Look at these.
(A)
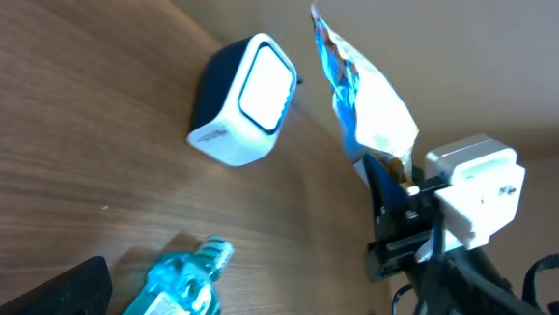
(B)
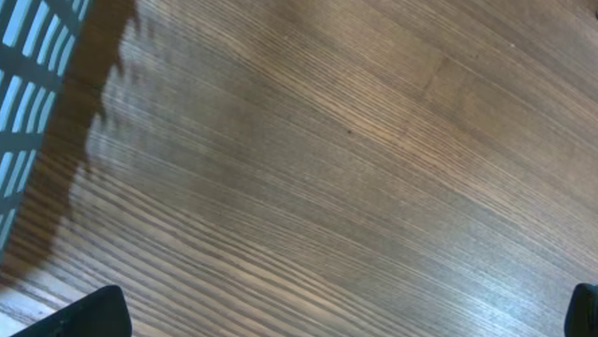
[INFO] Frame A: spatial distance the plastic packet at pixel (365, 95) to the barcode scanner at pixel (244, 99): 0.156 metres
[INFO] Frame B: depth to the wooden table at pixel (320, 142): 0.361 metres
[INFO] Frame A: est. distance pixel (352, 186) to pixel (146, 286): 0.597 metres
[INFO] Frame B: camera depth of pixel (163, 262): 0.343 metres
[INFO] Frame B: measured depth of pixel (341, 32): 0.362 metres
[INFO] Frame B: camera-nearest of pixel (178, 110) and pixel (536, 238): pixel (178, 110)
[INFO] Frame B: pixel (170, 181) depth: 0.342 metres
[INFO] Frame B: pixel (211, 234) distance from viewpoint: 0.349 metres
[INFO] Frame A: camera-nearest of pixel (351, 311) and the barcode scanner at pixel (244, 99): the barcode scanner at pixel (244, 99)
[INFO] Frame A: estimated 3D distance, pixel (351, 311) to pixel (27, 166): 0.609 metres
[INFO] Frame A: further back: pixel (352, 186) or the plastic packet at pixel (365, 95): pixel (352, 186)
